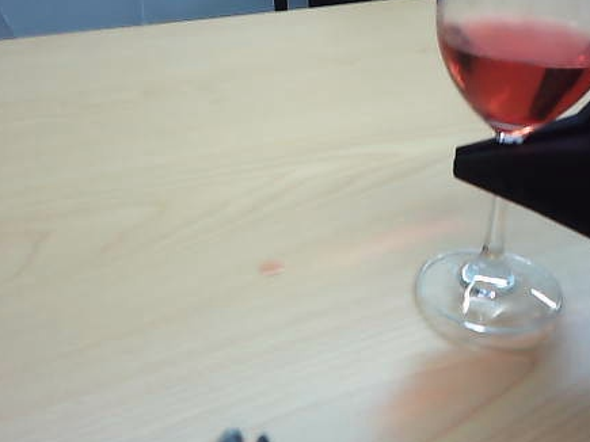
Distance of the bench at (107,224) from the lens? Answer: 37.9 centimeters.
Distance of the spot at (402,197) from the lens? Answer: 41.5 centimeters.
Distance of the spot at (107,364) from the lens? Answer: 28.8 centimeters.
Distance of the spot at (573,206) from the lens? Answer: 26.6 centimeters.
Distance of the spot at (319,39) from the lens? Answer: 68.1 centimeters.
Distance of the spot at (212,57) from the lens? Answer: 62.5 centimeters.
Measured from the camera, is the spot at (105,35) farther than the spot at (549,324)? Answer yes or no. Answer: Yes.
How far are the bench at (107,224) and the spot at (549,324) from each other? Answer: 25.9 centimeters.
